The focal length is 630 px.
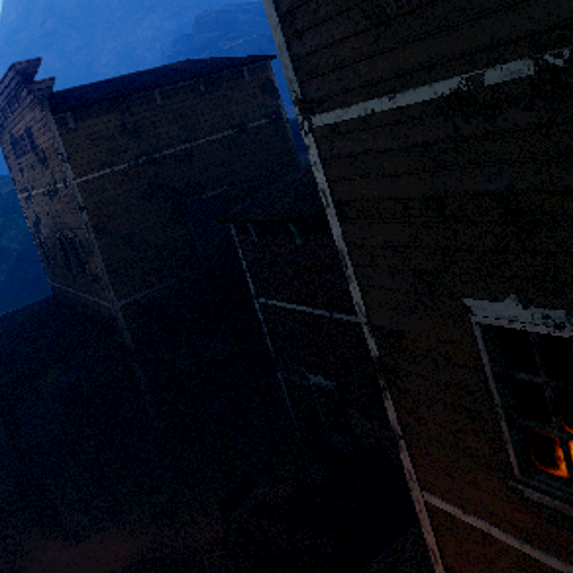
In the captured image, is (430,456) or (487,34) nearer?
(487,34)

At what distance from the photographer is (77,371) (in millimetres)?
28289

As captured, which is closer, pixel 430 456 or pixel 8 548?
pixel 430 456

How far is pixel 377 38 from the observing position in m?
4.72

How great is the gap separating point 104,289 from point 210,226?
9.94 m

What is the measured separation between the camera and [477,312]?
5.09 m

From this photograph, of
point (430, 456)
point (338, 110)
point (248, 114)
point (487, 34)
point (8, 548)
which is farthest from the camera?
point (248, 114)

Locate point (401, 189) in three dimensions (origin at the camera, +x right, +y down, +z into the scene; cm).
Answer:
(96, -85, 524)

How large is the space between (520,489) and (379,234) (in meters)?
2.41

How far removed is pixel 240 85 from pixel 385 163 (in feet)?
56.1

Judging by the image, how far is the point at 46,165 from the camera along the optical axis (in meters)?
20.4

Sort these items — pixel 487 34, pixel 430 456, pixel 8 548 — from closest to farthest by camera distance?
pixel 487 34, pixel 430 456, pixel 8 548

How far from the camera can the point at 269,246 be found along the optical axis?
1395 cm

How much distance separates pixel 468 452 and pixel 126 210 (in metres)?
15.5

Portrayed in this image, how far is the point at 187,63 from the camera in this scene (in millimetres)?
21453

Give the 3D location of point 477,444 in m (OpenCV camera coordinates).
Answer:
(1.67, 1.32, 5.86)

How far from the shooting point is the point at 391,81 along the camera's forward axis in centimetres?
481

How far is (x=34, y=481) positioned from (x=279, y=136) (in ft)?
44.1

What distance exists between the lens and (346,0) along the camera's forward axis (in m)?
4.81

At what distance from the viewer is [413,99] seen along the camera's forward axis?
468 cm

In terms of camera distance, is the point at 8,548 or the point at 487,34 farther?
the point at 8,548

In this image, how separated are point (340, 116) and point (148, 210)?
599 inches

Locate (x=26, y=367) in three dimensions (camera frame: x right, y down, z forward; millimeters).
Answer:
(-8157, 2378, 20186)
